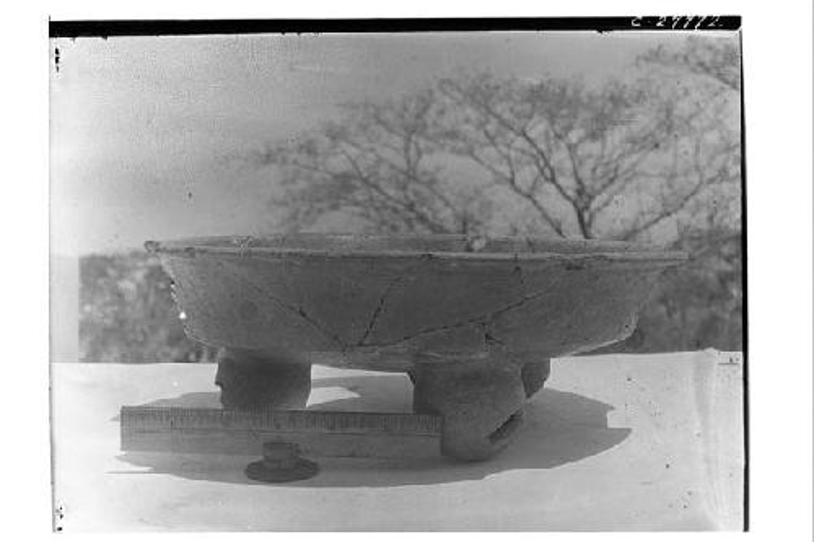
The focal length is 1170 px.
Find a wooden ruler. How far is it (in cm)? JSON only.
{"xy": [280, 427], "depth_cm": 57.8}
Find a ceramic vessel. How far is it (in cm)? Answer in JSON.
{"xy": [411, 318], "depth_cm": 53.9}
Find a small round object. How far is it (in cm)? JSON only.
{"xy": [280, 464], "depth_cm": 58.3}
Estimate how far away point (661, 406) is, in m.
0.659
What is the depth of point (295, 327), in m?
0.549
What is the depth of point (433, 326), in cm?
54.2
